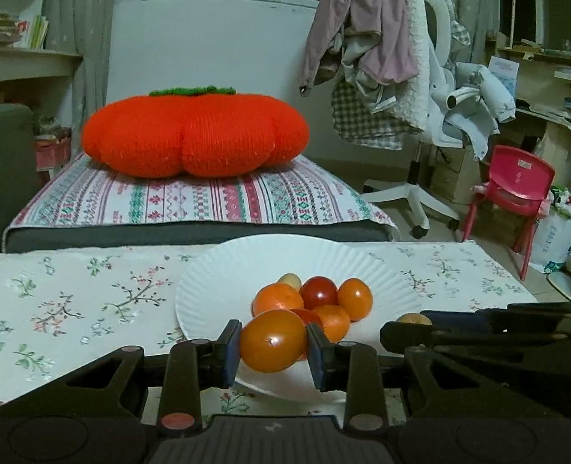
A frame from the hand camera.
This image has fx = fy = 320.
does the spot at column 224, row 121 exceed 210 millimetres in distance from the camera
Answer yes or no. yes
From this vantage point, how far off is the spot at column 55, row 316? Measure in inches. 9.0 inches
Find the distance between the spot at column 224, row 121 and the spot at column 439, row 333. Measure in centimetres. 34.1 centimetres
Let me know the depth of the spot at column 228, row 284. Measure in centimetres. 28.3 centimetres
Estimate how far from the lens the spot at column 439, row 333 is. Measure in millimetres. 134 millimetres
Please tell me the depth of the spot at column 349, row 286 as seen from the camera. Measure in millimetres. 265 millimetres
